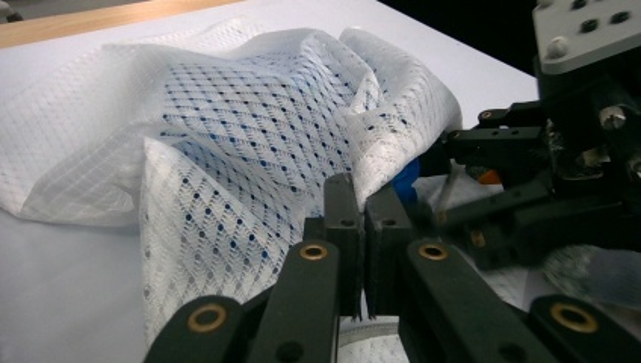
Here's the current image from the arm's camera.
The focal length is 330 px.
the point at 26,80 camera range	0.254m
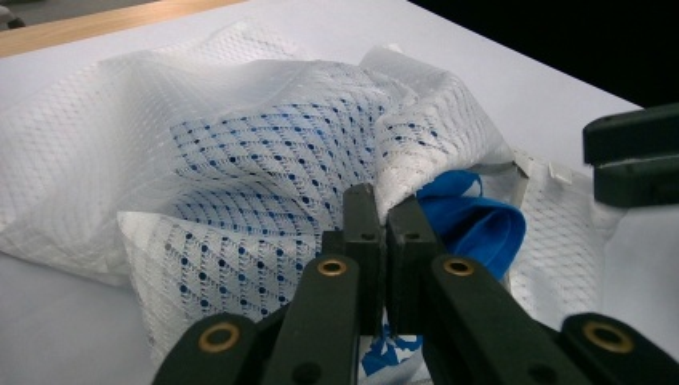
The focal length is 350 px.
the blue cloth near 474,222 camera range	0.132m
